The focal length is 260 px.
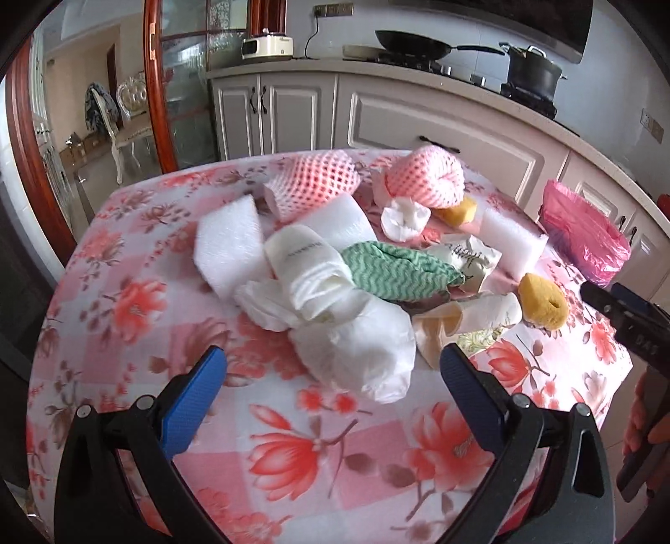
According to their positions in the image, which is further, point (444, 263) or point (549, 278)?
point (549, 278)

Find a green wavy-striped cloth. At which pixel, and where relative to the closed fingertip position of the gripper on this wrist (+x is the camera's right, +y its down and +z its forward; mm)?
(402, 272), offset (52, -37, 61)

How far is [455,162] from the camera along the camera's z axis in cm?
27.3

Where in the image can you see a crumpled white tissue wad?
(360, 347)

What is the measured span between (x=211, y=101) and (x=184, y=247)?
4.396 feet

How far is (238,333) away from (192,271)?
0.317 ft

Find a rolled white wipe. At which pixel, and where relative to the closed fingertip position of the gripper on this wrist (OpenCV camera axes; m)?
(310,268), offset (-0.014, -0.039, 0.022)

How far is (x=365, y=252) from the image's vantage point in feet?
0.65

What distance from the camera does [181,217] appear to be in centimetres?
31.1

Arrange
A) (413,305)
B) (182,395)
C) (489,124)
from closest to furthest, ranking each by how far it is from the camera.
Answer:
(182,395) → (413,305) → (489,124)

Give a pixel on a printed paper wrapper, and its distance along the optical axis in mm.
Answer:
(469, 260), 222 mm

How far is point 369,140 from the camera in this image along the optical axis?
778mm

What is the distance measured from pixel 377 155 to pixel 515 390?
0.47m

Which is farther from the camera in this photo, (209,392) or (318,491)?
(318,491)

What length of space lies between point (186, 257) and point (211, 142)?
1520 mm

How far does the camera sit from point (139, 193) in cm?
36.9

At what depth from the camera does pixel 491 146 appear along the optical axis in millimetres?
559

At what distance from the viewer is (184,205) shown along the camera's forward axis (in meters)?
0.33

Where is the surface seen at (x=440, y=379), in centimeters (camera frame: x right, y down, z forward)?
(8.5, 8.4, 18.3)

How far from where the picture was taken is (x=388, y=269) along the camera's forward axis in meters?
0.19

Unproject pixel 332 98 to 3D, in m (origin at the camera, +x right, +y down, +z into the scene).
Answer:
(-0.004, -0.604, 0.735)
